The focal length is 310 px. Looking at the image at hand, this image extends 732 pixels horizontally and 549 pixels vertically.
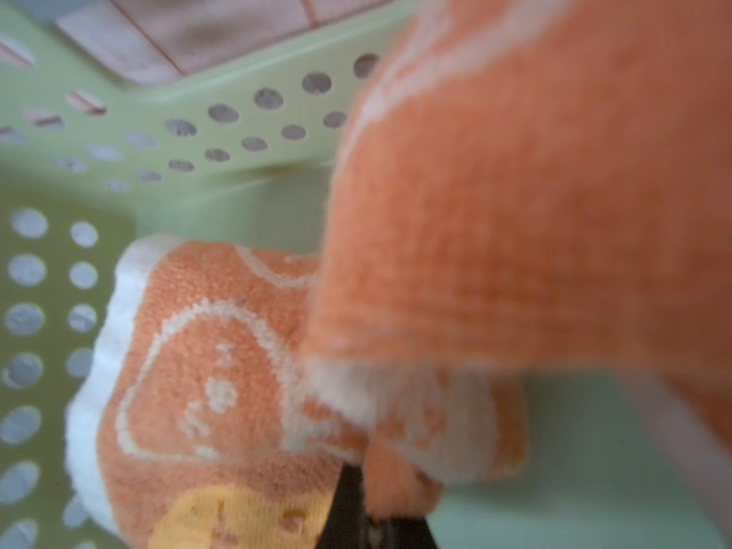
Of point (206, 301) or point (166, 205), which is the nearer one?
point (206, 301)

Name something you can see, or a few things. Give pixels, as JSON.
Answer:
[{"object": "orange towel", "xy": [572, 190]}]

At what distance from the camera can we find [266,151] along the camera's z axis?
0.347ft

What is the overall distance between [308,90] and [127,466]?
0.11m

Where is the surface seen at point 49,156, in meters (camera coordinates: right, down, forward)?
(-0.098, -0.034, 0.097)

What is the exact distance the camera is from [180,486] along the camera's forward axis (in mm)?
87

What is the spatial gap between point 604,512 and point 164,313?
13.5 centimetres

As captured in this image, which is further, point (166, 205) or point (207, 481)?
point (166, 205)

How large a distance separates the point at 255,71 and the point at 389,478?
0.10m

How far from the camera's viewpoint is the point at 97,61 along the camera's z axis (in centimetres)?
7.2

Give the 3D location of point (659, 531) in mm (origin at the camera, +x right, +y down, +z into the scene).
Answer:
(82, 67, 84)

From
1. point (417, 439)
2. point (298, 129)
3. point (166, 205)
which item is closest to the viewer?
point (417, 439)

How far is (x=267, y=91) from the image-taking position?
8.2cm

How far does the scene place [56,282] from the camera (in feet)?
0.35

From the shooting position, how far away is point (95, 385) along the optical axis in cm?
9.2

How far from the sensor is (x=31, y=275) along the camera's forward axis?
4.01 inches

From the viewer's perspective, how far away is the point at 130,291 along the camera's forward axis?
91 mm

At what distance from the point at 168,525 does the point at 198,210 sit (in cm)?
10.2
